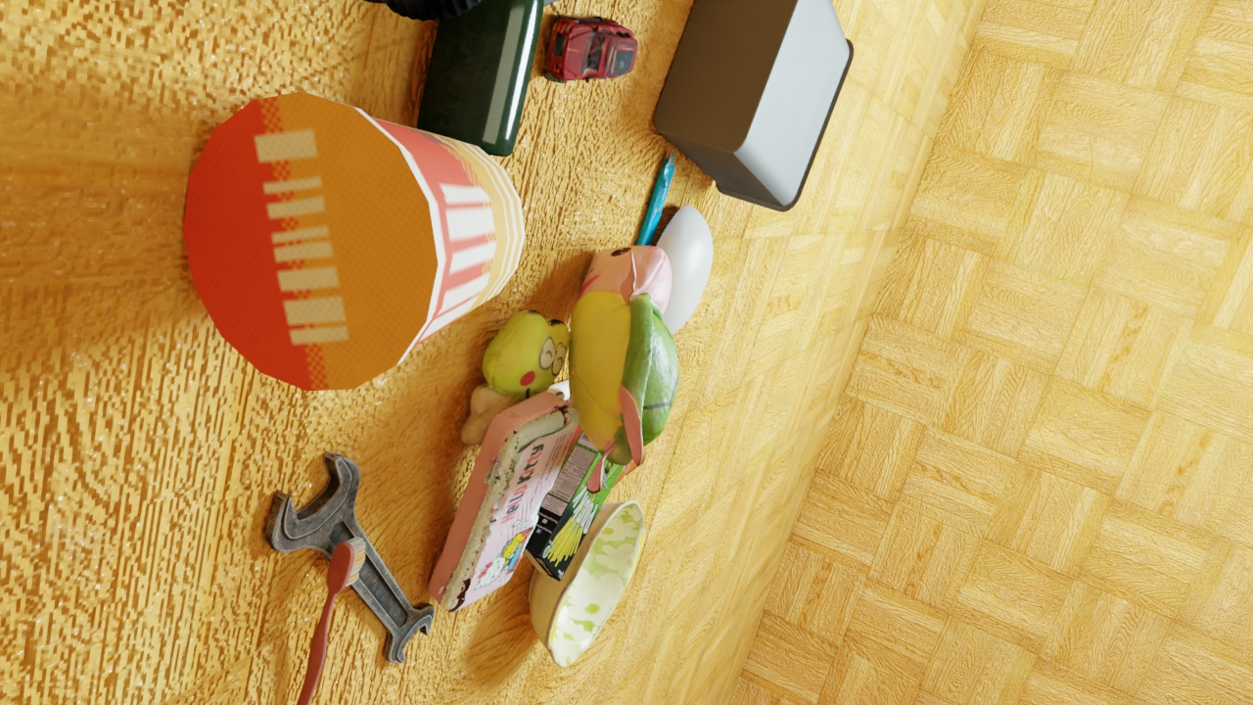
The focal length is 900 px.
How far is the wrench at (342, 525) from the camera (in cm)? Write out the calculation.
Opposite edges: (280, 492), (427, 634)
Physical size parallel to the image plane ≈ 14.3 cm
Size in the image = √((427 − 280)² + (634 − 492)²) = 204 px
Distance = focal length × physical size / size in the image = 900 × 14.3 / 204 = 63.1 cm
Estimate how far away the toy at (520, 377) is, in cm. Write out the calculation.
Opposite edges: (560, 320), (463, 442)
Physical size parallel to the image plane ≈ 11.9 cm
Size in the image = √((560 − 463)² + (442 − 320)²) = 156 px
Distance = focal length × physical size / size in the image = 900 × 11.9 / 156 = 68.7 cm
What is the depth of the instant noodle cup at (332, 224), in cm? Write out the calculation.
Opposite edges: (183, 241), (524, 241)
Physical size parallel to the image plane ≈ 16.4 cm
Size in the image = 524 − 183 = 341 px
Distance = focal length × physical size / size in the image = 900 × 16.4 / 341 = 43.3 cm
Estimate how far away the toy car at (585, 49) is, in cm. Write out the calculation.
Opposite edges: (545, 49), (638, 49)
Physical size parallel to the image plane ≈ 6.4 cm
Size in the image = 638 − 545 = 93 px
Distance = focal length × physical size / size in the image = 900 × 6.4 / 93 = 61.9 cm
